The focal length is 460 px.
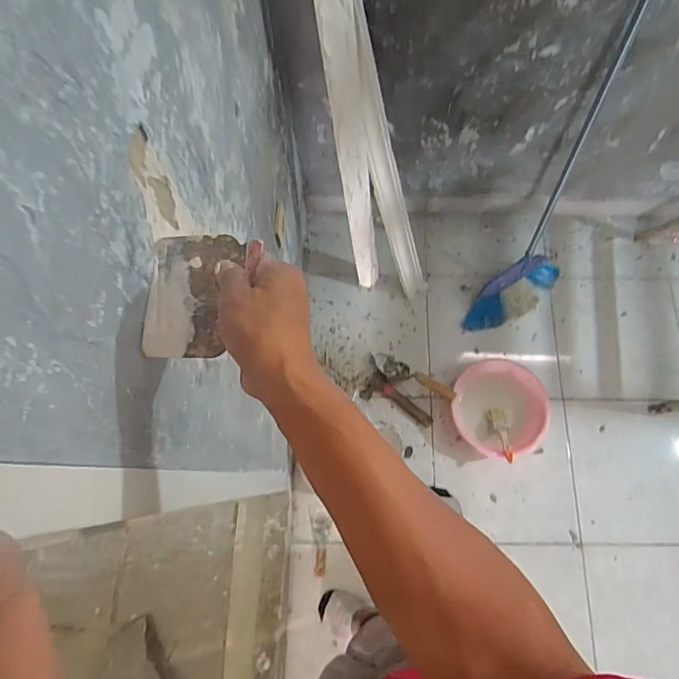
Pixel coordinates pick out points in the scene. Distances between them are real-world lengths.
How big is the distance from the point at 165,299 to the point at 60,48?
181mm

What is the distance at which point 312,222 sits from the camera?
1553 millimetres

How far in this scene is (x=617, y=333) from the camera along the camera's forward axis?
142.7 centimetres

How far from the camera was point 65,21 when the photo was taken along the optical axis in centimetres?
27.3

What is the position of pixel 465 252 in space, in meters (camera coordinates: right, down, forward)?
(0.425, -0.292, 1.524)

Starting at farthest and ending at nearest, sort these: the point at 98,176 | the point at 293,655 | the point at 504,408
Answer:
the point at 504,408 > the point at 293,655 > the point at 98,176

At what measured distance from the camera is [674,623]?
1192 mm

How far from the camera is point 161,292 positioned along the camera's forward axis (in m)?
0.394

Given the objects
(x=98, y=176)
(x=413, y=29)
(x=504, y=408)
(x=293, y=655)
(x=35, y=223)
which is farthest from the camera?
(x=504, y=408)

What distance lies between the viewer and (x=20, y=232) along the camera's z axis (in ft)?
0.818

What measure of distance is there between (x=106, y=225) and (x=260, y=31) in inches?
23.66

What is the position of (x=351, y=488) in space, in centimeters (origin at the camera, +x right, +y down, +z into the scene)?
(0.8, 9.5, 29.8)

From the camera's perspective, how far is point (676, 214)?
1.397 metres

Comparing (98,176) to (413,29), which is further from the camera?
(413,29)

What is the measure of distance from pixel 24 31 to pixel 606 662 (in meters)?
1.615

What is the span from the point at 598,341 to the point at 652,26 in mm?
871

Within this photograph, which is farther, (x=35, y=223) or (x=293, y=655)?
(x=293, y=655)

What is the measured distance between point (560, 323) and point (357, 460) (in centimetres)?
138.1

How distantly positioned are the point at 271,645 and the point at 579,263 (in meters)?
1.432

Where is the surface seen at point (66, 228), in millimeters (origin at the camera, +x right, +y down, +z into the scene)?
(-163, -67, 286)

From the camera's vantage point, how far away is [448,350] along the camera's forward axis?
1.461 m

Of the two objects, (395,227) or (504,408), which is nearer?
(395,227)

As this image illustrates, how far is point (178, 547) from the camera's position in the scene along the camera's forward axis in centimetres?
132.7
